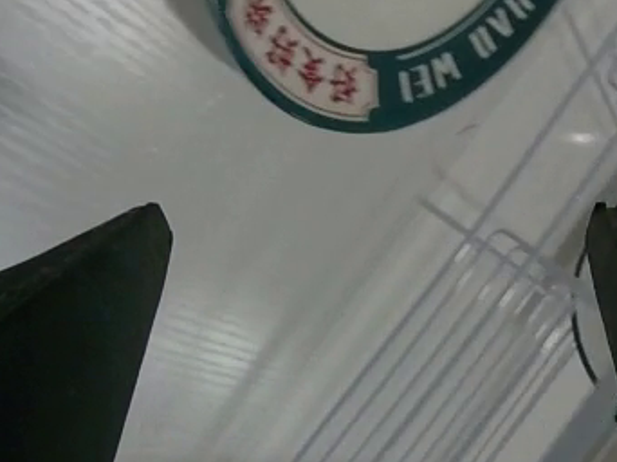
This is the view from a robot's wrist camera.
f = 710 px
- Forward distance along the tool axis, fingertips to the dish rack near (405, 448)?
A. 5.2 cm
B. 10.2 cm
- A.
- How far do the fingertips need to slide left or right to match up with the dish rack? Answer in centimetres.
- right by 0.7 cm
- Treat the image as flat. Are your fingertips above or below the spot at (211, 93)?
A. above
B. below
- B.
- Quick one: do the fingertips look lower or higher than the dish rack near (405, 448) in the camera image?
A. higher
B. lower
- A.
